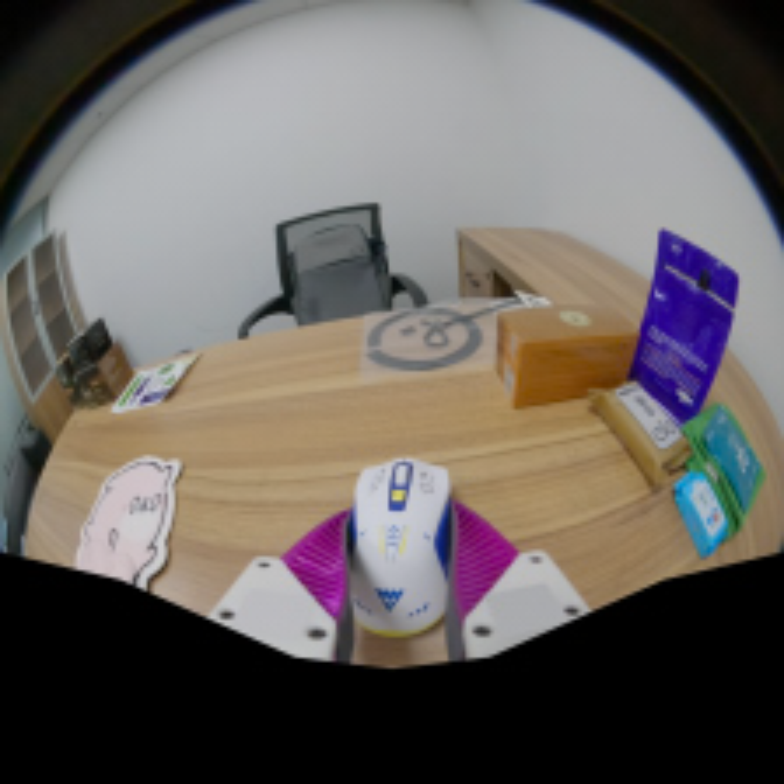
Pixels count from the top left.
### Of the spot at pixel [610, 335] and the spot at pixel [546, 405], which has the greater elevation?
spot at pixel [610, 335]

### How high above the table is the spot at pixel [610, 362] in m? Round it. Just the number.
0.04

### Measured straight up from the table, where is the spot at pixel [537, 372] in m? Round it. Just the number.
0.04

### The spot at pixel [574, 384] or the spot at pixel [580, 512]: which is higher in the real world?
spot at pixel [574, 384]

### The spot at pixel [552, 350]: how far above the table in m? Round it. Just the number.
0.06

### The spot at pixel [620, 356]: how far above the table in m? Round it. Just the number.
0.05

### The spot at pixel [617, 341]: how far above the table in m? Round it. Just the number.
0.07

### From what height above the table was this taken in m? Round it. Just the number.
0.21

